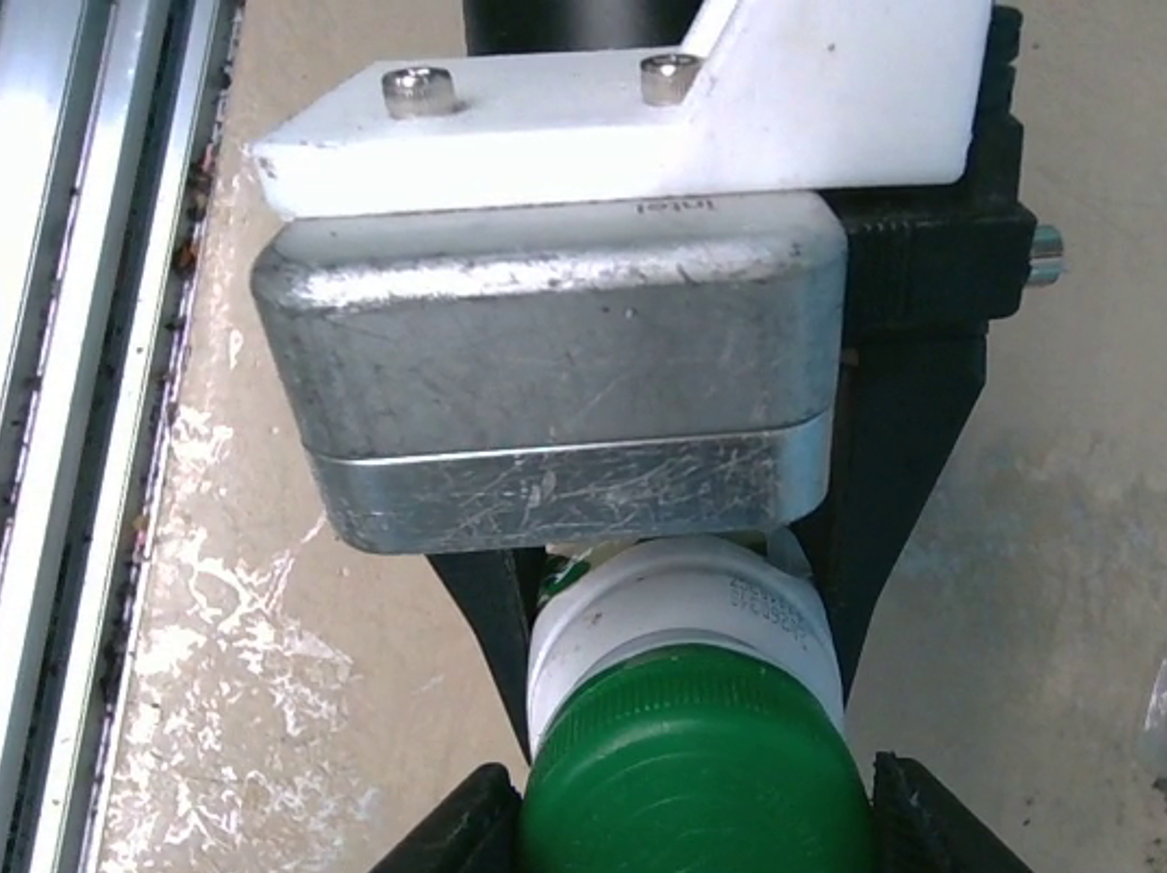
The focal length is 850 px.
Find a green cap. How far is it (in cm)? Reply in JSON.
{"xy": [696, 856], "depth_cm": 8.7}
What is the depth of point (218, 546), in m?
0.26
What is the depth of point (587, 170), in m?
0.06
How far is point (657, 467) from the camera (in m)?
0.06
